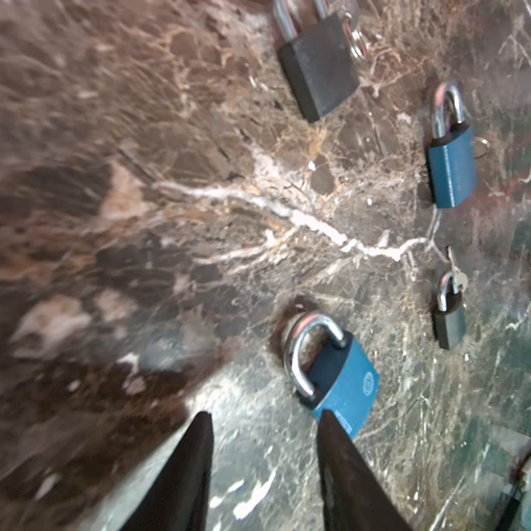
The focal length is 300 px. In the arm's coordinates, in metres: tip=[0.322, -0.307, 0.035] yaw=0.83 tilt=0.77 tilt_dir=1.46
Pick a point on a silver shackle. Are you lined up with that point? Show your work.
Silver shackle: at (315, 319)
Where the gripper would land if lowered straight down: (223, 401)
Gap right in the picture ≈ 0.038 m
Gap up in the picture ≈ 0.025 m
Picture right, in the arm's axes = (cos(yaw), sin(yaw)) = (cos(0.83), sin(0.83)) = (0.675, 0.738)
Picture up, in the arm's axes = (-sin(yaw), cos(yaw)) = (-0.738, 0.675)
Move = gap right · picture right + gap up · picture up = 0.038 · (0.675, 0.738) + 0.025 · (-0.738, 0.675) = (0.007, 0.045) m
Goal = tip + move = (0.322, -0.307) + (0.007, 0.045) = (0.329, -0.262) m
Distance to move = √(0.007² + 0.045²) = 0.046 m
Lined up (within 0.02 m)? 0.046 ≥ 0.02, so no
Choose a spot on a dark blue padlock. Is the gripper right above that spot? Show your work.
Dark blue padlock: at (338, 388)
Where the gripper would land if lowered straight down: (223, 401)
Gap right in the picture ≈ 0.048 m
Gap up in the picture ≈ -0.004 m
Picture right, in the arm's axes = (cos(yaw), sin(yaw)) = (cos(0.83), sin(0.83)) = (0.675, 0.738)
Picture up, in the arm's axes = (-sin(yaw), cos(yaw)) = (-0.738, 0.675)
Move = gap right · picture right + gap up · picture up = 0.048 · (0.675, 0.738) + (-0.004) · (-0.738, 0.675) = (0.035, 0.033) m
Goal = tip + move = (0.322, -0.307) + (0.035, 0.033) = (0.357, -0.274) m
Distance to move = √(0.035² + 0.033²) = 0.048 m
Lined up (within 0.02 m)? 0.048 ≥ 0.02, so no
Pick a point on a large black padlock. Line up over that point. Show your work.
Large black padlock: at (315, 54)
Where the gripper would land if lowered straight down: (223, 401)
Gap right in the picture ≈ 0.032 m
Gap up in the picture ≈ 0.121 m
Picture right, in the arm's axes = (cos(yaw), sin(yaw)) = (cos(0.83), sin(0.83)) = (0.675, 0.738)
Picture up, in the arm's axes = (-sin(yaw), cos(yaw)) = (-0.738, 0.675)
Move = gap right · picture right + gap up · picture up = 0.032 · (0.675, 0.738) + 0.121 · (-0.738, 0.675) = (-0.068, 0.105) m
Goal = tip + move = (0.322, -0.307) + (-0.068, 0.105) = (0.254, -0.202) m
Distance to move = √((-0.068)² + 0.105²) = 0.125 m
Lined up already (within 0.02 m)? 0.125 ≥ 0.02, so no
